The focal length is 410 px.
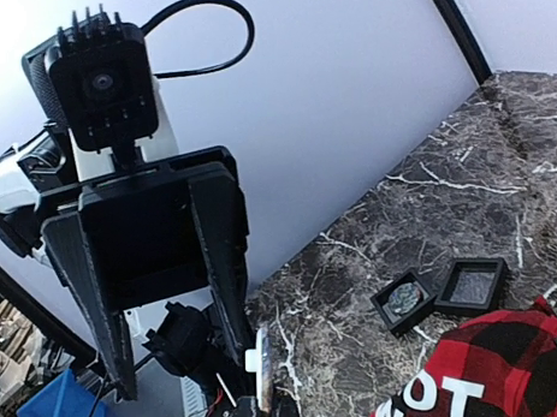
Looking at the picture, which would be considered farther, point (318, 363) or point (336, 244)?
point (336, 244)

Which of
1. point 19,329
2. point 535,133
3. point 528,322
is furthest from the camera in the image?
point 19,329

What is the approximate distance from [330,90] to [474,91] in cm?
30.9

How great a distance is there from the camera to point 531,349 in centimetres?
22.8

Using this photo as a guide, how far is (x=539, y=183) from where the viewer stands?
473mm

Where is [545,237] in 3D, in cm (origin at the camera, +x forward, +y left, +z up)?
(41.0, -31.1, -3.4)

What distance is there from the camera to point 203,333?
0.523 metres

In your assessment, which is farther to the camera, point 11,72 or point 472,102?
point 472,102

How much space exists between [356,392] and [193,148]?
462mm

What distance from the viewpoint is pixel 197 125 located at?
26.52 inches

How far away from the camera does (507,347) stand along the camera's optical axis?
0.238 m

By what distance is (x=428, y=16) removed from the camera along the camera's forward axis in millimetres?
743

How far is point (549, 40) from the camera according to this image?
572 mm

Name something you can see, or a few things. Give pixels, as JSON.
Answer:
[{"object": "brooch", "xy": [267, 369]}]

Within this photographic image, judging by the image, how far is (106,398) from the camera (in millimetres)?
746

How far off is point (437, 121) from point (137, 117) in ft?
2.528

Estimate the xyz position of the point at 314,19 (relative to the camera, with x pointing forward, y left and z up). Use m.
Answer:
(0.682, -0.066, 0.337)

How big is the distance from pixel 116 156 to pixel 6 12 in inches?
22.42
